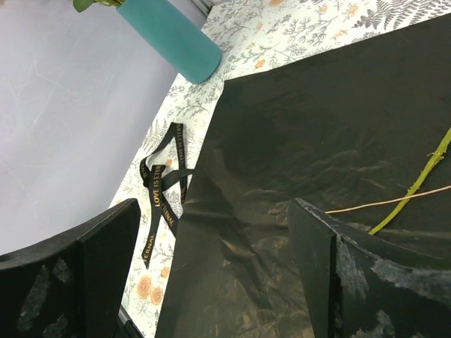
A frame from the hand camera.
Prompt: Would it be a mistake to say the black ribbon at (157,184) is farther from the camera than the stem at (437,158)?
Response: no

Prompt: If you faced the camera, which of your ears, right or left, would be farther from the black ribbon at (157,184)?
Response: left

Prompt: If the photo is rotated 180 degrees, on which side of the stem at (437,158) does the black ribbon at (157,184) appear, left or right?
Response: right

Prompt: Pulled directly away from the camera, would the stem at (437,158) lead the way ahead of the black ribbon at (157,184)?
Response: no

